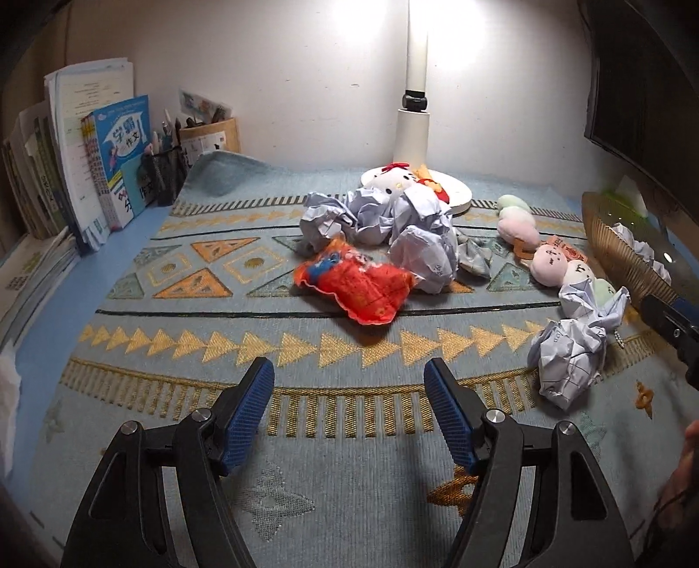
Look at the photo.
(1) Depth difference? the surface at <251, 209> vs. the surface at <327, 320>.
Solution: roughly 0.131 meters
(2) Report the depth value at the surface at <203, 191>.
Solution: roughly 0.335 meters
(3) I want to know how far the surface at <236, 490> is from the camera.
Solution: roughly 0.098 meters
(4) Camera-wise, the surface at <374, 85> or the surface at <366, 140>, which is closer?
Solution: the surface at <374, 85>
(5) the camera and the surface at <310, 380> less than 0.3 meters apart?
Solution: yes
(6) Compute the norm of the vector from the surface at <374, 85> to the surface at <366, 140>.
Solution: roughly 0.094 meters
